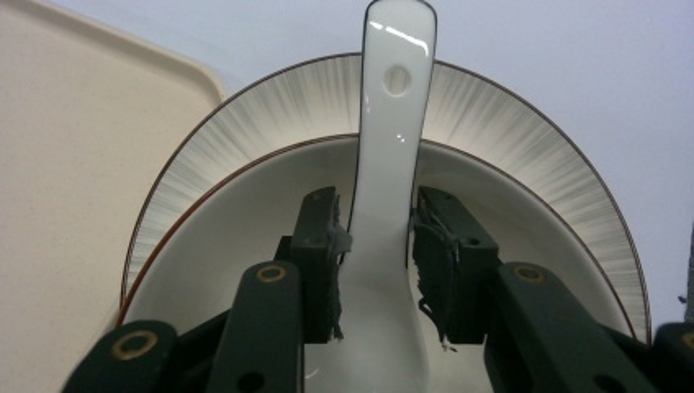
Between the white bowl at (238,221) and the spot at pixel (146,228), the lens is nearest to the white bowl at (238,221).
The distance between the camera and the white ceramic spoon at (385,123) comes out to 7.9 centimetres.
The estimated depth of the spot at pixel (275,212) from the camera is 8.8 centimetres.
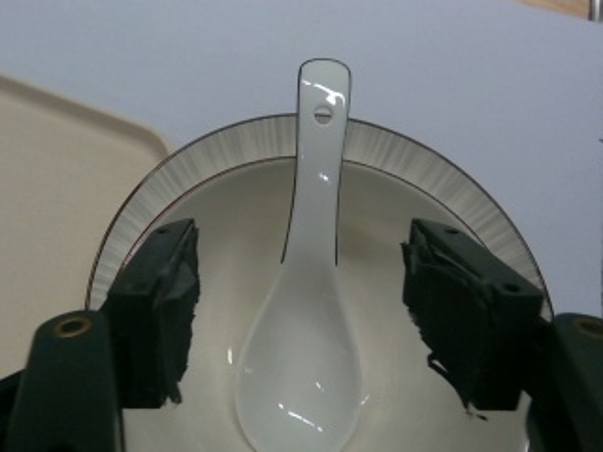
Between the spot at pixel (470,343) and the plate at (245,144), the lens is nearest to the spot at pixel (470,343).
The distance between the camera and the spot at pixel (183,55) comes out to 26.4 centimetres.
The estimated depth of the spot at pixel (477,191) from the camera is 19.3 centimetres.
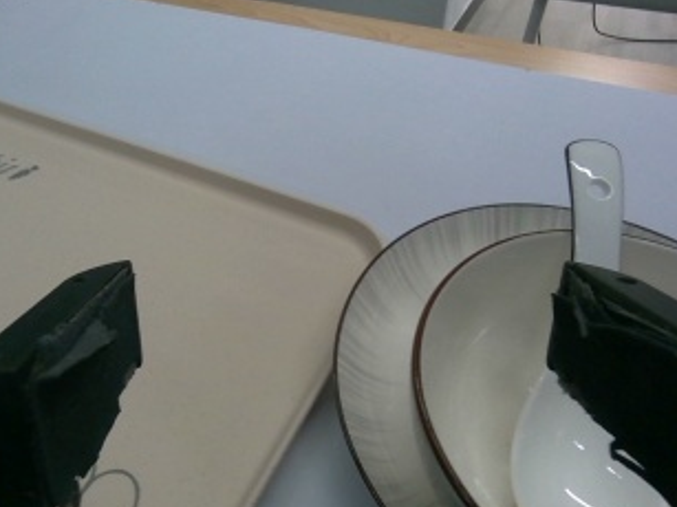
Between the bowl at (532,375) and the tray at (111,245), the lens is nearest to the bowl.
The distance between the camera and the plate at (387,322) comes out to 21.0 centimetres.
The estimated depth of the spot at pixel (287,111) from the camera is 35.8 centimetres.
